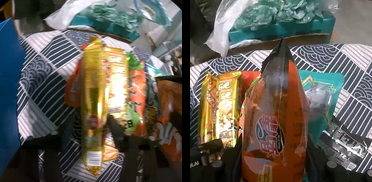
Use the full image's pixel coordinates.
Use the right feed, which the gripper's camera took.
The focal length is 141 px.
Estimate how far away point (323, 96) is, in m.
0.163
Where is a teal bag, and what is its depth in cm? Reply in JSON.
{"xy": [321, 91], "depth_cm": 16.7}
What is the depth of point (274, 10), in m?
0.329
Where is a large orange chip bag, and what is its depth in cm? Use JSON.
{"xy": [275, 137], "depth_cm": 8.5}
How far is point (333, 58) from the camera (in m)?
0.274
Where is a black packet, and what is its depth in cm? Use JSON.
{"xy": [346, 144], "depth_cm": 19.4}
